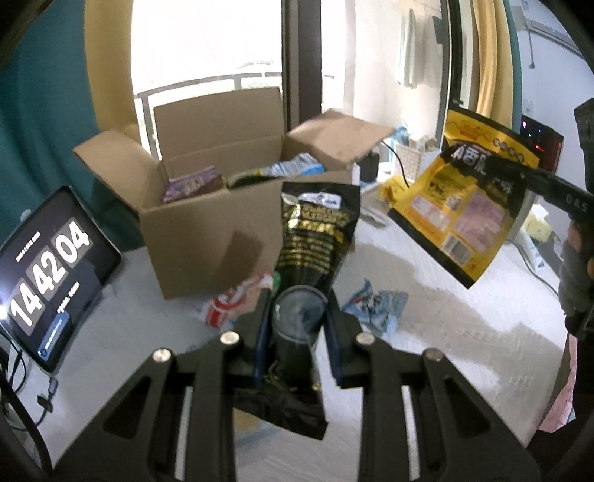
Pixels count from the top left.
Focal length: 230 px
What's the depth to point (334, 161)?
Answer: Maybe 12.6 in.
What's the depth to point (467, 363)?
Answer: Maybe 7.2 in.
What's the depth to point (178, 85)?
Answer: Maybe 49.6 in.
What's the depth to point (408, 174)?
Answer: Maybe 18.8 in.
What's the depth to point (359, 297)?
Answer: Maybe 9.8 in.
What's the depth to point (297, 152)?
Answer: Maybe 16.5 in.
